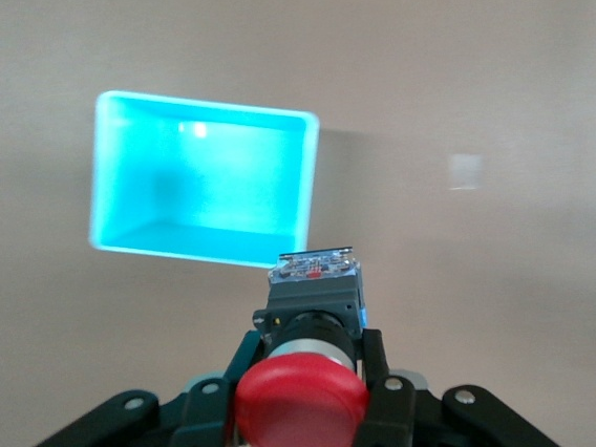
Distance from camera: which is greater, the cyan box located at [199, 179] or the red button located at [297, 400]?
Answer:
cyan box
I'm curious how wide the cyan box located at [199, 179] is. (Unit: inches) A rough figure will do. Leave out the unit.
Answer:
6
